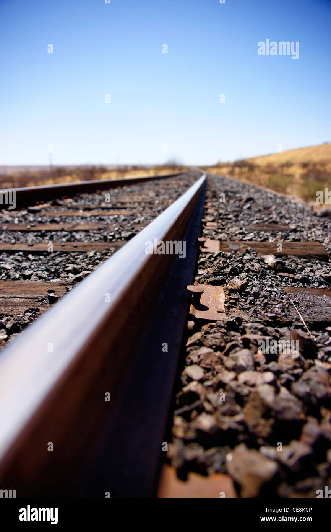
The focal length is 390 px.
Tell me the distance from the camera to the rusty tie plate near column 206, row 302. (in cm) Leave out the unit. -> 91.0
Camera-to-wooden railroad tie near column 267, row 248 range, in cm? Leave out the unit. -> 143.9
